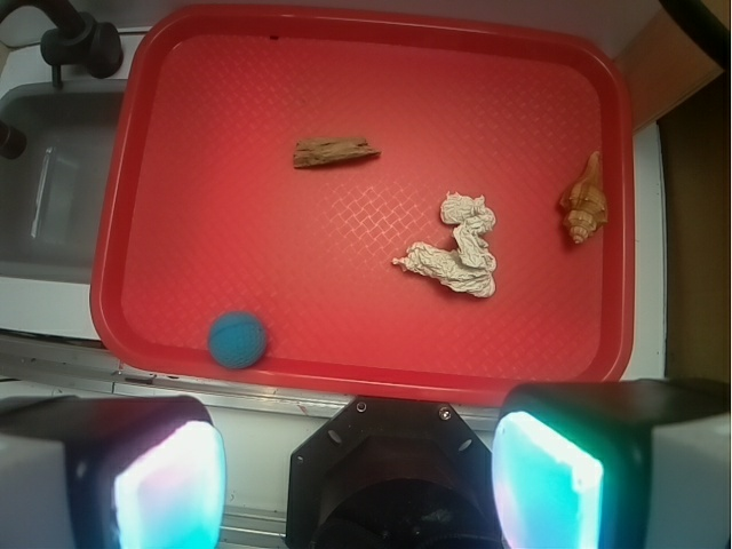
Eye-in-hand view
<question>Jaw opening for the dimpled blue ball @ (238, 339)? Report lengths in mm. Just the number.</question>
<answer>40</answer>
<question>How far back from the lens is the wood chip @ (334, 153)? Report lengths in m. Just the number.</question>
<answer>0.287</answer>
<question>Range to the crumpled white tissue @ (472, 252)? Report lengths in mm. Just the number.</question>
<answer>265</answer>
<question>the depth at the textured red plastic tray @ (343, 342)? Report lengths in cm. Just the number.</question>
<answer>28.7</answer>
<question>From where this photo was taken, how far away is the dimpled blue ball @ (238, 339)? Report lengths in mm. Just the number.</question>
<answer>261</answer>
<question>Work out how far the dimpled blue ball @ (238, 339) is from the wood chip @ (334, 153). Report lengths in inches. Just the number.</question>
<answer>6.1</answer>
